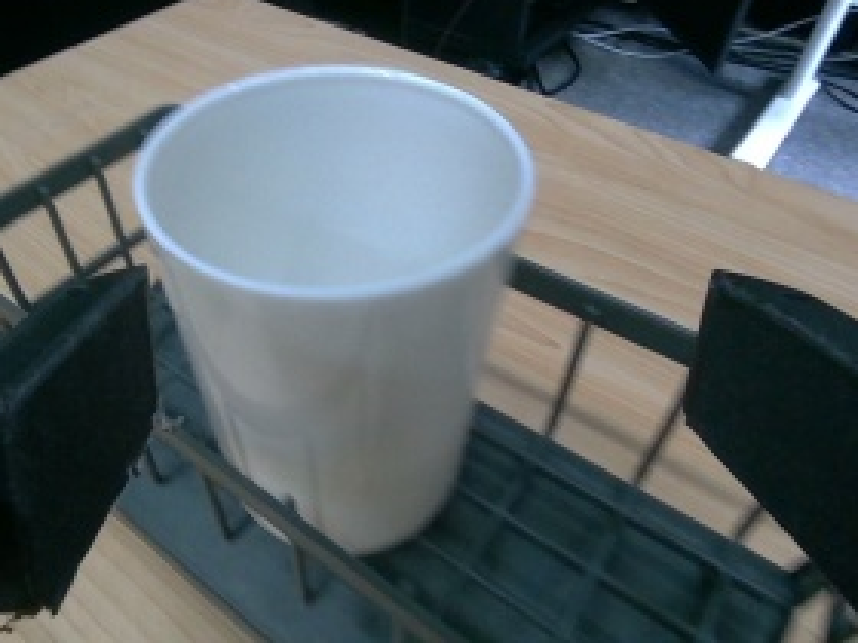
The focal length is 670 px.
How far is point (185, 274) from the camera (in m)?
0.107
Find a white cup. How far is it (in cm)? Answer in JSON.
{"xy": [335, 179], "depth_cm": 16.3}
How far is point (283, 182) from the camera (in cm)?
16.0
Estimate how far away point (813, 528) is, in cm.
7.2
